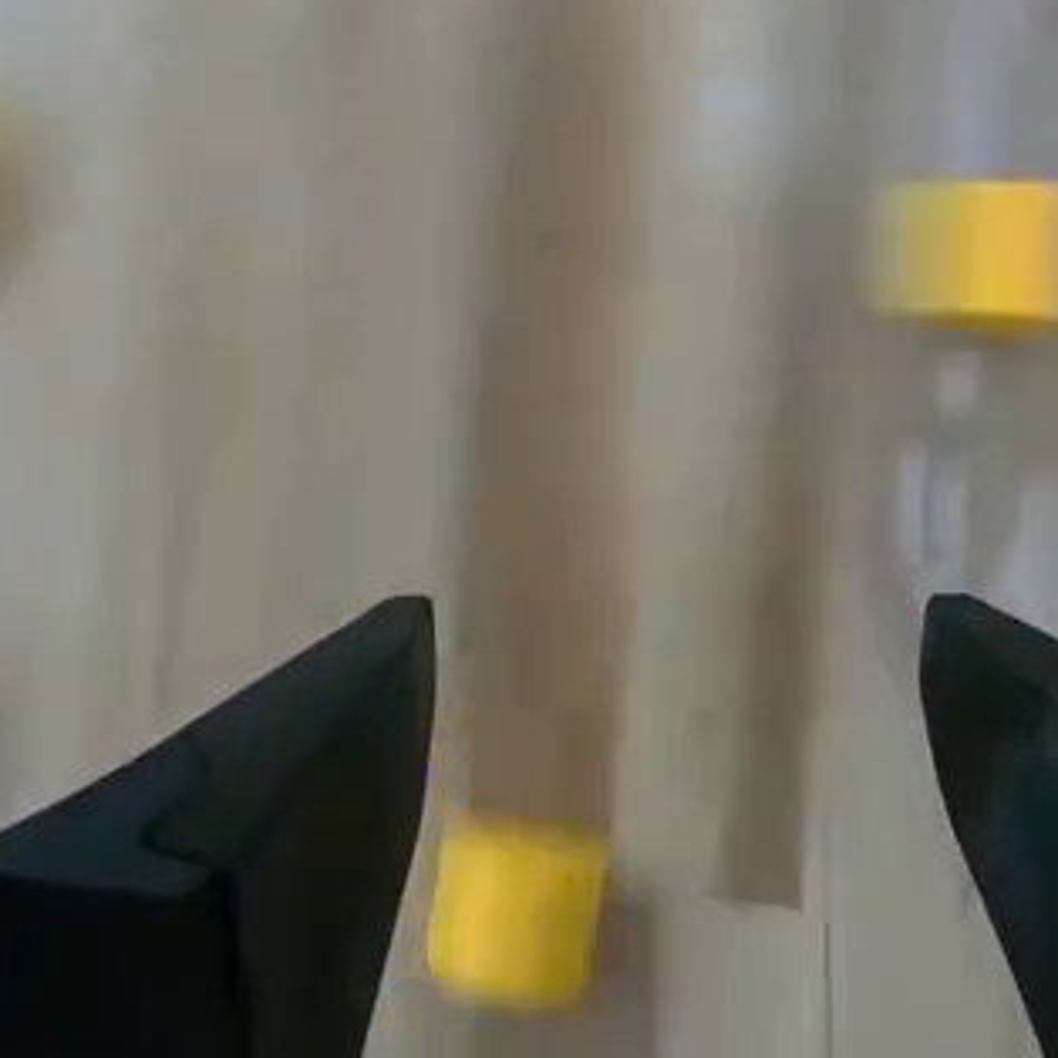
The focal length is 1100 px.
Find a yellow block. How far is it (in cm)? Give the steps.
Position in the image: (513, 908)
Opposite edges: (431, 902), (598, 925)
Span in pixels = √((598 - 431)² + (925 - 902)²) = 169 px
True span ≈ 3.9 cm
Depth = focal length · true span / span in pixels = 1100 · 3.9 / 169 = 25.4 cm
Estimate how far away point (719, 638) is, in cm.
25.8
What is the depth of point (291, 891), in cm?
6.7
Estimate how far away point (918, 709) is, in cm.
25.3
